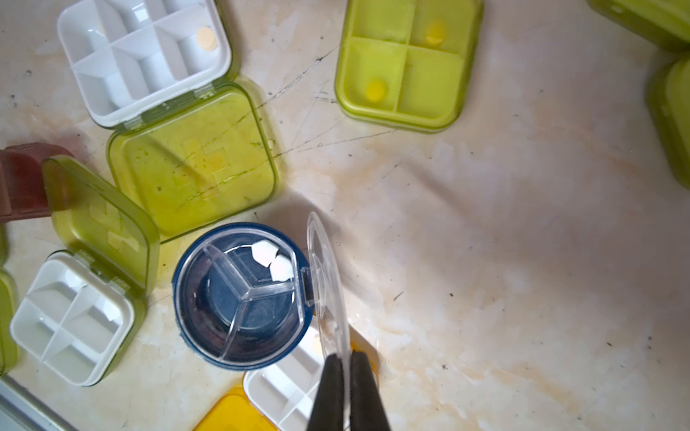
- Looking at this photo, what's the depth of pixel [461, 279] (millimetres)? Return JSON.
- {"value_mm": 171}
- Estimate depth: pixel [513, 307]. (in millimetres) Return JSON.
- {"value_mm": 170}
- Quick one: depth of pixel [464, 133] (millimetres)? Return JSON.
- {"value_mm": 165}
